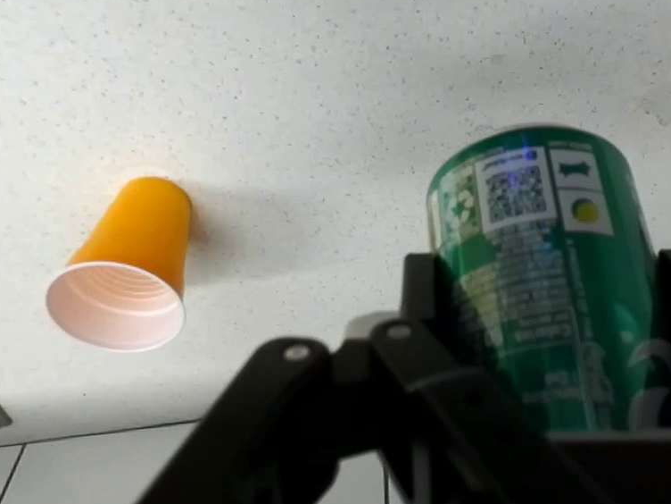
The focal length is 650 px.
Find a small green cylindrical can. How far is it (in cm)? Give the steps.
Position in the image: (539, 234)
Edge pixels: (456, 318), (654, 263)
Span in the image = √((654 − 456)² + (318 − 263)²) = 205 px
Real span ≈ 4.7 cm
Distance = focal length × real span / span in the image = 650 × 4.7 / 205 = 14.9 cm
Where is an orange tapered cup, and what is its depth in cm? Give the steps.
Position in the image: (114, 298)
Edge pixels: (88, 342), (190, 206)
Span in the image = √((190 − 88)² + (342 − 206)²) = 170 px
Real span ≈ 12.6 cm
Distance = focal length × real span / span in the image = 650 × 12.6 / 170 = 48.2 cm
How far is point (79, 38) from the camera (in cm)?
44.8
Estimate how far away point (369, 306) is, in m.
0.64
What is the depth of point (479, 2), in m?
0.45
